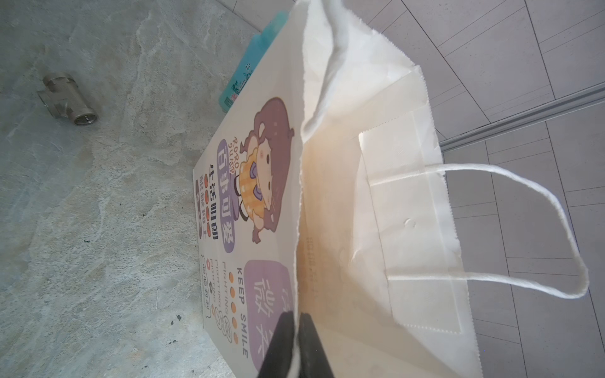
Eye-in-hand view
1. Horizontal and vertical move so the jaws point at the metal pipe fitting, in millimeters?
255 to the left and 77 up
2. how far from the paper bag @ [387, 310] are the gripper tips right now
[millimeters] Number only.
145
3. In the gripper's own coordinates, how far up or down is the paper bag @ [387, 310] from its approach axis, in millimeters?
90 down
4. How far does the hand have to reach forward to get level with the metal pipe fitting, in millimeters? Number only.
198
